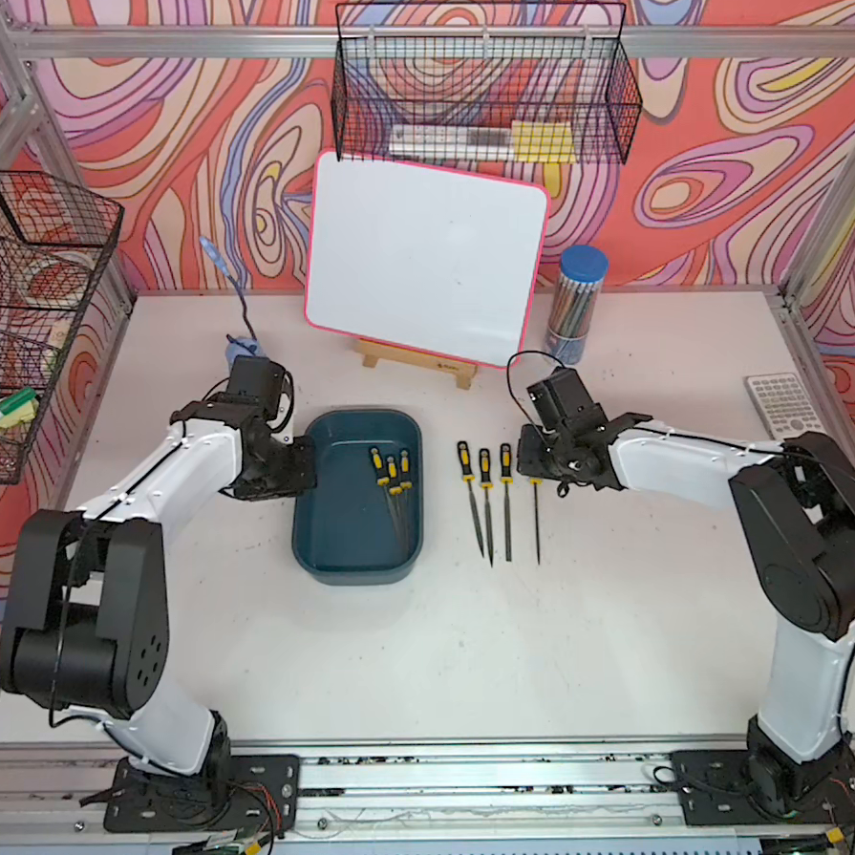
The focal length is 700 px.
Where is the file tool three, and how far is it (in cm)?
(504, 450), 101.2 cm
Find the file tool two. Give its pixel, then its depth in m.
(485, 463), 0.999 m
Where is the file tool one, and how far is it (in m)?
(469, 477), 0.990 m
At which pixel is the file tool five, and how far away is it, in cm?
(403, 457), 100.1 cm
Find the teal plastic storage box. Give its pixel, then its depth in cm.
(348, 529), 92.2 cm
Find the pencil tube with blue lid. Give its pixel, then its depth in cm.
(583, 267), 98.9 cm
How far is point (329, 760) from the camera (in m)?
0.781
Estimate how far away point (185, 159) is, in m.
1.065
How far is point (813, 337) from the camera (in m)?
1.213
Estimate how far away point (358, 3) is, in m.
0.903
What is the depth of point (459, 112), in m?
1.018
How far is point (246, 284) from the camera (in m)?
1.254
